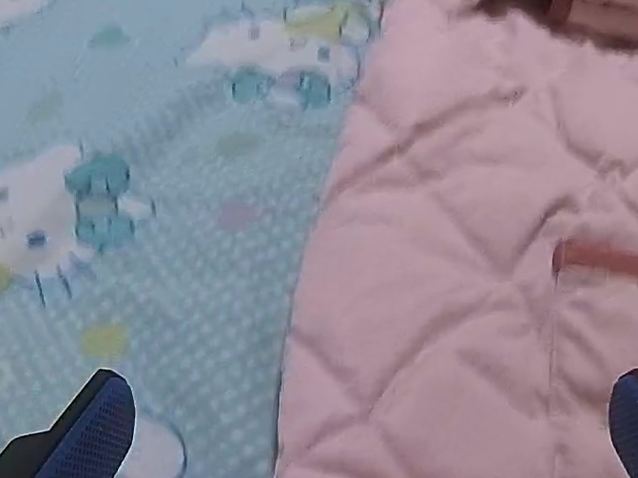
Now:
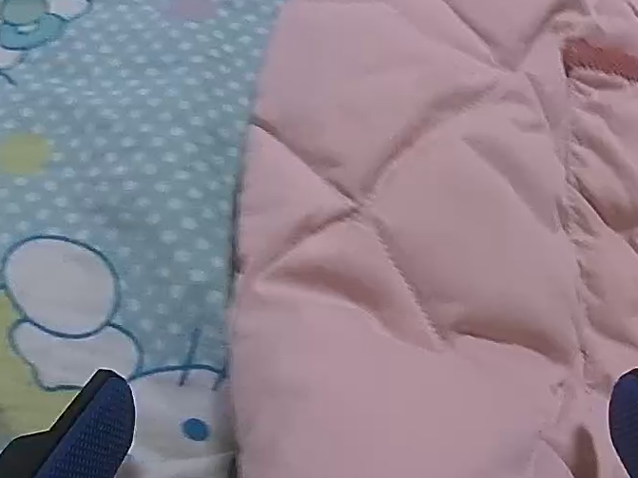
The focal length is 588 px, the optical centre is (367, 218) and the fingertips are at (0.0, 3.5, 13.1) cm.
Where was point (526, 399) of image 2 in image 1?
out of view
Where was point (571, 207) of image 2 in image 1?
[551, 394]
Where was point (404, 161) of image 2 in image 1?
[406, 373]
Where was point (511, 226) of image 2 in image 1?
[491, 421]
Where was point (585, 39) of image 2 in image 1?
[572, 240]
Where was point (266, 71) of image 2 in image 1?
[300, 289]
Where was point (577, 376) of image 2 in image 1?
out of view
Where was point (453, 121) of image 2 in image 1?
[448, 336]
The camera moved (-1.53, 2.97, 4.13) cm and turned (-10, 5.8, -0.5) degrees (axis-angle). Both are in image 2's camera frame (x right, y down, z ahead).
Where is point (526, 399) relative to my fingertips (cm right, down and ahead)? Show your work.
Match in image 1: out of view, so can't triangulate
Depth ~ 12.0 cm
Right of the camera ~ 3.5 cm
Down from the camera ~ 3.9 cm
From the fingertips = (right, down, depth) - fingertips = (3.5, 3.9, 12.0) - (0.0, 3.5, 13.1) = (3.5, 0.4, -1.1) cm
If I closed now, would that point be between the fingertips? maybe
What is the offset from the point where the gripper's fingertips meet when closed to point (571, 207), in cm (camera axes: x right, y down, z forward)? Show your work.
Match in image 1: (551, 394)
Lens distortion: noticeable, but triangulation still works here
Without the rotation = (551, 394) rotated by (10, -5.8, 0.5) degrees = (481, 285)
Parallax in x = 481 - 571 = -90 px
Pixels from centre = 481 - 367 = 114 px
Depth = (focal length * move right - pixels from centre * move ahead) / parallax = (588 * (-1.53) - 114 * 4.13) / (-90) = (-899.64 - 470.82) / (-90) = -1370.46 / (-90) = 15.2 cm
Right of the camera ~ 5.5 cm
Down from the camera ~ -0.3 cm
From the fingertips = (right, down, depth) - fingertips = (5.5, -0.3, 15.2) - (0.0, 3.5, 13.1) = (5.5, -3.8, 2.1) cm
If I closed now, would that point be between the fingertips? no
